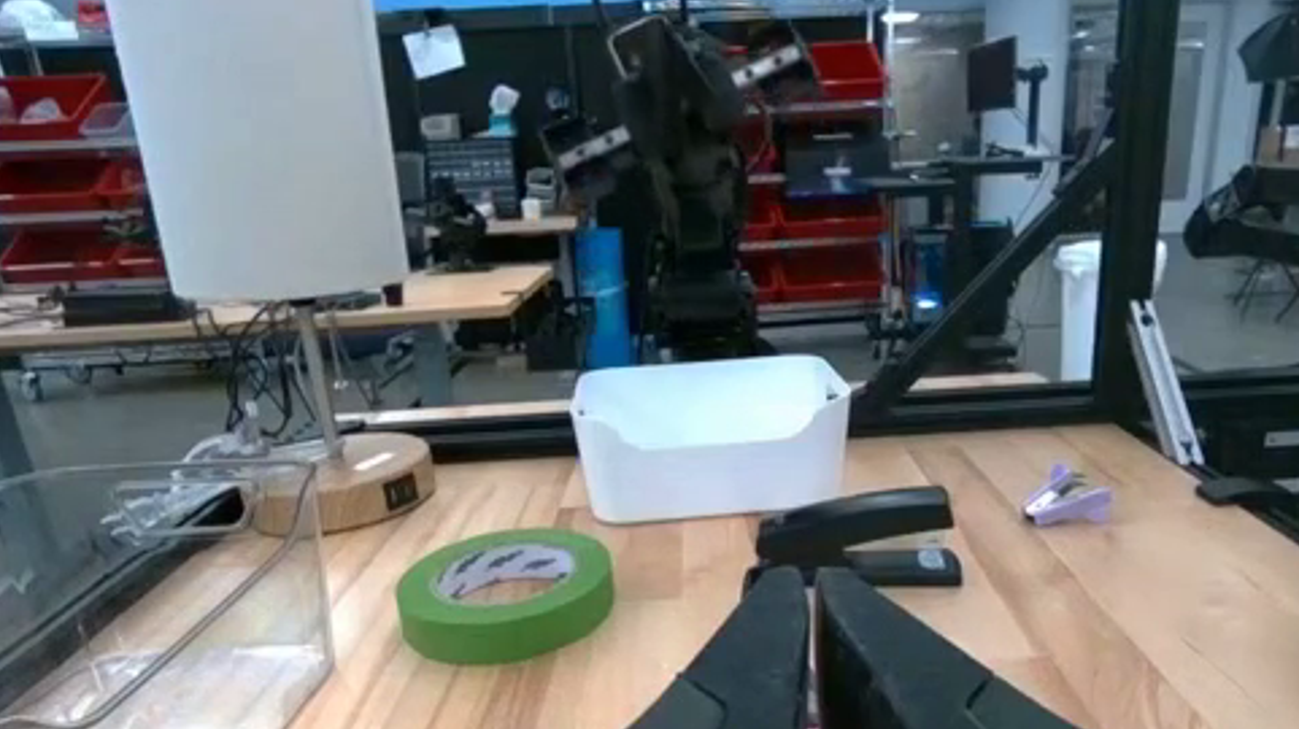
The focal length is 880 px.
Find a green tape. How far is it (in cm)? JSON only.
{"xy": [506, 595], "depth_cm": 47.3}
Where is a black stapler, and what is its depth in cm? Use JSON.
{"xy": [860, 530], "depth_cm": 51.8}
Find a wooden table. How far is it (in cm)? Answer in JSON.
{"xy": [1159, 641], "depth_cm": 44.4}
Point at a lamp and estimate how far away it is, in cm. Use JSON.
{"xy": [255, 168], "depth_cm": 54.6}
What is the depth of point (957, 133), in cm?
441.8
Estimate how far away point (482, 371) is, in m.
2.428
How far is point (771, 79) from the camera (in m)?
0.571
